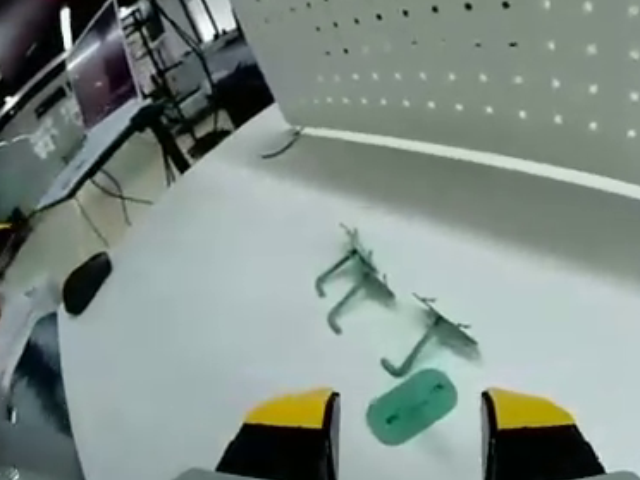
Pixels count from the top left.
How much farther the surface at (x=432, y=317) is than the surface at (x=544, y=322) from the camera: 1.4 inches.
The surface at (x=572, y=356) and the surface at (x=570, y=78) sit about 6.2 inches from each other.
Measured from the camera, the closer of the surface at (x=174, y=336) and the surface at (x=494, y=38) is the surface at (x=494, y=38).
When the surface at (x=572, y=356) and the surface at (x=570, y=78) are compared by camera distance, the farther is the surface at (x=570, y=78).
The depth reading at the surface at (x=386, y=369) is 7.1 inches.
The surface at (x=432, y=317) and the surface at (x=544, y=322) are 2.4 inches apart.
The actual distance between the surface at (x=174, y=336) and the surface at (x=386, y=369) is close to 7.4 inches.
